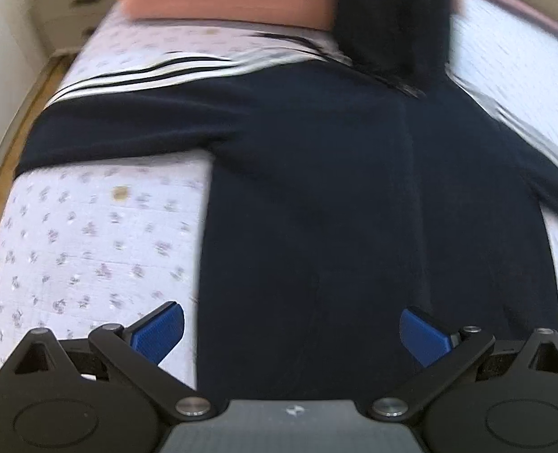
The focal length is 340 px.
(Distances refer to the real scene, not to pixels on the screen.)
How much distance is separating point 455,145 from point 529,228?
18.1cm

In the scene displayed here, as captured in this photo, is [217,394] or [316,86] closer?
[217,394]

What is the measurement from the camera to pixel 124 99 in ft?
1.302

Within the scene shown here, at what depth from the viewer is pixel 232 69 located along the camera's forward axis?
44.4 centimetres

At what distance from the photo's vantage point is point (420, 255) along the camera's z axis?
37.2cm

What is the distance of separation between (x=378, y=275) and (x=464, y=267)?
12.5 cm

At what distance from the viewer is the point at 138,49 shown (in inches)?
18.18

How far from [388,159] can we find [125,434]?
1.410 feet

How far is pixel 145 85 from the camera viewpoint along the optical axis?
1.375 ft

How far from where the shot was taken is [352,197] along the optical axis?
390 mm

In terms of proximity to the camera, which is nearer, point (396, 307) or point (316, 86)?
point (396, 307)

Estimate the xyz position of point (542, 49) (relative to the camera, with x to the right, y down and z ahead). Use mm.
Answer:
(834, -561, 681)

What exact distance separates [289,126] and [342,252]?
177 millimetres

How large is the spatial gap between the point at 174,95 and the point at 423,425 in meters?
0.456

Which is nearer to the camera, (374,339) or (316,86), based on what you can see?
(374,339)

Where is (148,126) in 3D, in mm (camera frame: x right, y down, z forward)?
(-170, -128, 389)

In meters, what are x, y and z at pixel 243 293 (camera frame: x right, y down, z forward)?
(-0.037, 0.069, 0.334)

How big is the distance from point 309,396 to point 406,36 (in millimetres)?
509

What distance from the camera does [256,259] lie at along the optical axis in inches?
13.77

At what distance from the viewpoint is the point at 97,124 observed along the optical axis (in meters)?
0.387

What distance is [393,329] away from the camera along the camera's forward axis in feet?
1.101
